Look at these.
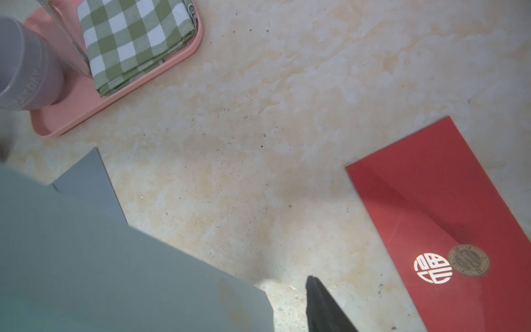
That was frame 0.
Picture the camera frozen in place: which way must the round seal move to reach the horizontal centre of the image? Left
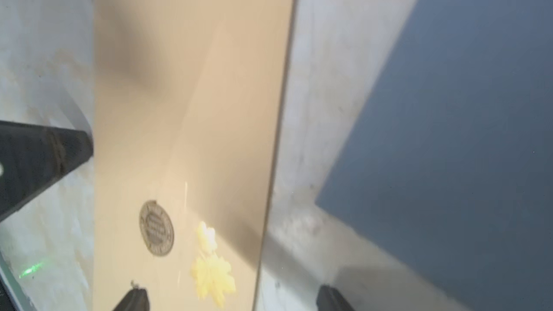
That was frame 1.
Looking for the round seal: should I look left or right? Left
